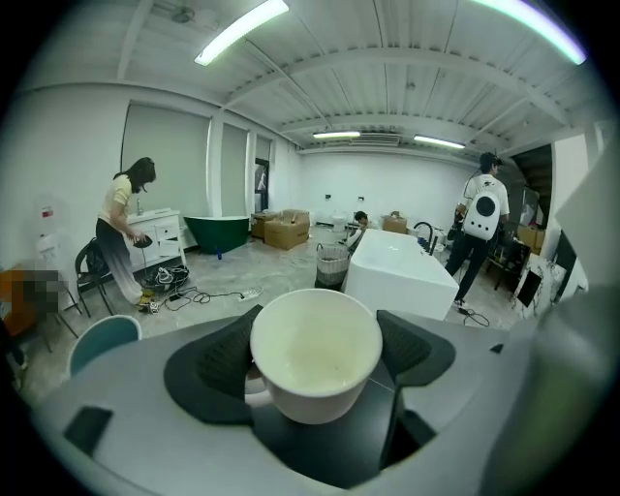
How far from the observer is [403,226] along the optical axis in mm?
3683

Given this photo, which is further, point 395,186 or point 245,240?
point 395,186

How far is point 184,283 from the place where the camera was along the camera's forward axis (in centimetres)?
139.6

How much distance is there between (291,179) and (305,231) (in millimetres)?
2475

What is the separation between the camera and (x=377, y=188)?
423.4cm

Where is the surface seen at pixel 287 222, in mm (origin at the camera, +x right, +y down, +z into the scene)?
(-490, -441, 2804)

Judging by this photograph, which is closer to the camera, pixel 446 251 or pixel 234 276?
pixel 234 276

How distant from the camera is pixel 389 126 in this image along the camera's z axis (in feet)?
9.04

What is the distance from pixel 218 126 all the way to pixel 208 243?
7.593 feet

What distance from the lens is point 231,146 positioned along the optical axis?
2.61m

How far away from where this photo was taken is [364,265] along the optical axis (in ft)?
3.14

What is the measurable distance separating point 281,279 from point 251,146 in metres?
3.27

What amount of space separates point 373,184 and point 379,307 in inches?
169.21

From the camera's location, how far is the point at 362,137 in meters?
3.26

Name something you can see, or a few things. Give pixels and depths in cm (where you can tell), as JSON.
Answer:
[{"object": "cup", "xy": [316, 353]}, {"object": "tub", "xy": [397, 276], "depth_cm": 85.7}]

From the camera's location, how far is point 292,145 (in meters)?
4.32

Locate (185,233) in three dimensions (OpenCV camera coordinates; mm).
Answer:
(-2276, -197, 2146)

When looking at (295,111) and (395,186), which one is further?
(395,186)
